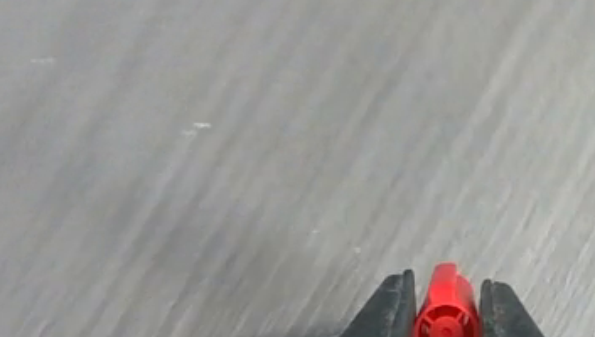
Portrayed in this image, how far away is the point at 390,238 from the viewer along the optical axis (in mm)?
296

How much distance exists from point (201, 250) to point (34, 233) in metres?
0.067

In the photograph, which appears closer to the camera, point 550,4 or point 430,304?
point 430,304

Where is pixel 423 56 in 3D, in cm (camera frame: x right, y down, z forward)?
(5.3, -4.7, 30.3)

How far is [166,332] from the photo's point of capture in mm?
306

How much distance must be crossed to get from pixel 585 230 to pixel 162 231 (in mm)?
173

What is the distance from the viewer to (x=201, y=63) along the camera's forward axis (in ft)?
1.037

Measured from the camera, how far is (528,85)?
29.5 centimetres

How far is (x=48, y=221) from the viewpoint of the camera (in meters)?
0.318

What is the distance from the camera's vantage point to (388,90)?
303 mm

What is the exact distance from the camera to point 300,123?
0.307 m

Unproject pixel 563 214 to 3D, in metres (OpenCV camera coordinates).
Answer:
(0.110, 0.019, 0.286)

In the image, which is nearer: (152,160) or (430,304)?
(430,304)

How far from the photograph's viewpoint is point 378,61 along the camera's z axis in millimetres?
305

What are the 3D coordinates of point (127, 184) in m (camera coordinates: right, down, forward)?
(-0.066, 0.007, 0.315)

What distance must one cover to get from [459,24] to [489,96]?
0.033m

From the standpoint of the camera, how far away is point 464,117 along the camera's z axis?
297mm

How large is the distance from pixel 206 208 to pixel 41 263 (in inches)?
2.70

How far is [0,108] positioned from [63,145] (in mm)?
29

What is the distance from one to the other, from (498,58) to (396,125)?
5.1 centimetres
